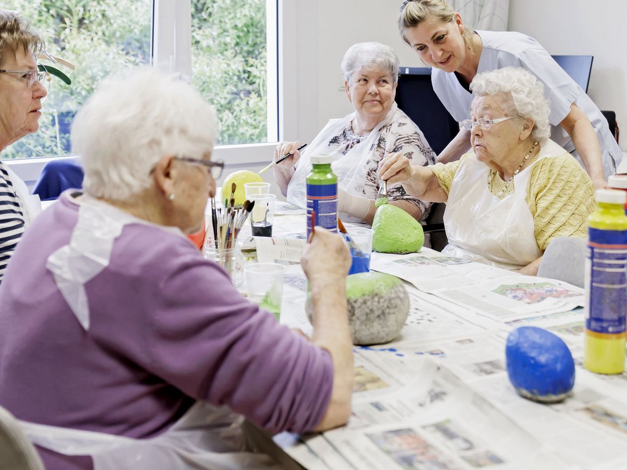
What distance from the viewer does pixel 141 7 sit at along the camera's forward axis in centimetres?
357

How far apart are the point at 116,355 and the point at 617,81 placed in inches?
136

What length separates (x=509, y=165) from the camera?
6.92ft

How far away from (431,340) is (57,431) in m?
0.65

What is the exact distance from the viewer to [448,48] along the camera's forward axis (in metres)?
2.49

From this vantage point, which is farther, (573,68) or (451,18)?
(573,68)

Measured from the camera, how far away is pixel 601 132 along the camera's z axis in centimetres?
252

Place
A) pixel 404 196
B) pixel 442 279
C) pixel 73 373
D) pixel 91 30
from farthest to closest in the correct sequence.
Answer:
pixel 91 30
pixel 404 196
pixel 442 279
pixel 73 373

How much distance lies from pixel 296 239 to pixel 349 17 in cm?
248

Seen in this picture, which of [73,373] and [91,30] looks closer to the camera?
[73,373]

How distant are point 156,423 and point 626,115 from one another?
11.1 feet

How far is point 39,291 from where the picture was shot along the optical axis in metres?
0.94

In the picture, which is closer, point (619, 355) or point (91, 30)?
point (619, 355)

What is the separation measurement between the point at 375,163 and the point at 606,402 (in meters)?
1.69

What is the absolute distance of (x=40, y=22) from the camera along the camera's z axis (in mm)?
3322

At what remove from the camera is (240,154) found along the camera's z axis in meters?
3.90

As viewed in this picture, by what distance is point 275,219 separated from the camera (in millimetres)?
2360

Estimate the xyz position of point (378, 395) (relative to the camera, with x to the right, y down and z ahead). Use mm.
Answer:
(98, 241, 1052)

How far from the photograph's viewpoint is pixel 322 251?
115 centimetres

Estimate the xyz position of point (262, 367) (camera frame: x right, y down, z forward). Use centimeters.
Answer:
(-6, 17, 89)

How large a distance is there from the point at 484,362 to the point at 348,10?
127 inches

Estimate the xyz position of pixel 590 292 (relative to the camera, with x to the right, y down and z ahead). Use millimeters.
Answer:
(422, 87, 1058)

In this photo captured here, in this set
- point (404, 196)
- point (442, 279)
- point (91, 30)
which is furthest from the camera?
point (91, 30)
